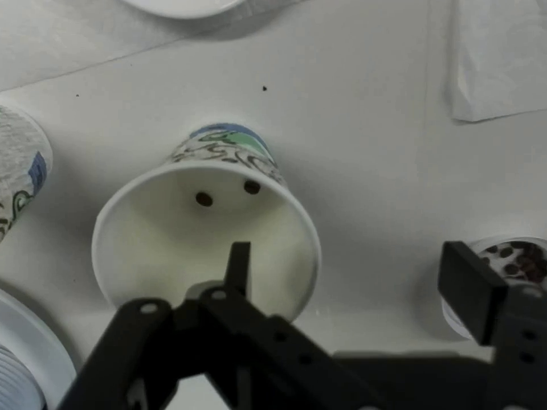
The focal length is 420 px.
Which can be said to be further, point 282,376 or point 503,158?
point 503,158

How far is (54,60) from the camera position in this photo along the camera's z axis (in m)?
0.235

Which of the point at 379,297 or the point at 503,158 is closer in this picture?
the point at 503,158

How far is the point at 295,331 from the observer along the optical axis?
95 mm

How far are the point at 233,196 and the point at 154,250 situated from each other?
0.088m

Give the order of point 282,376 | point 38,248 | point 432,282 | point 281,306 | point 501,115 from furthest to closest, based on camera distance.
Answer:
point 432,282 → point 38,248 → point 501,115 → point 281,306 → point 282,376

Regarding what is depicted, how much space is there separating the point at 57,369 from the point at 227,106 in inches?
9.43

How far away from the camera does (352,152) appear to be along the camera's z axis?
0.878 ft

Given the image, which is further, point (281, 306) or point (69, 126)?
point (69, 126)

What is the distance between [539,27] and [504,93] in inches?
1.49

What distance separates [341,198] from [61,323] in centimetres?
23.6

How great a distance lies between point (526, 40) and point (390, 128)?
87 millimetres

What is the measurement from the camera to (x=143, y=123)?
0.833 ft

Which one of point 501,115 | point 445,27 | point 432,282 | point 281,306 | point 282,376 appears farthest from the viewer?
point 432,282

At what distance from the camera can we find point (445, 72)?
0.246 metres

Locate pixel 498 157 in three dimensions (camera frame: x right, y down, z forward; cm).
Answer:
(14.6, -3.1, 27.3)

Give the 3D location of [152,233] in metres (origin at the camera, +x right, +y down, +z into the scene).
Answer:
(-0.057, 0.014, 0.197)

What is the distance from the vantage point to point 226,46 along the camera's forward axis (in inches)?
9.27

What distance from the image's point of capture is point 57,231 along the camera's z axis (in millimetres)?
286

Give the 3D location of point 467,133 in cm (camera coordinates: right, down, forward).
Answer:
(12.2, -4.5, 26.4)

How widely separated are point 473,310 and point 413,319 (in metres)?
0.210

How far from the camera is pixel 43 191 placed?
272mm

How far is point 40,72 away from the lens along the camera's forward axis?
237mm
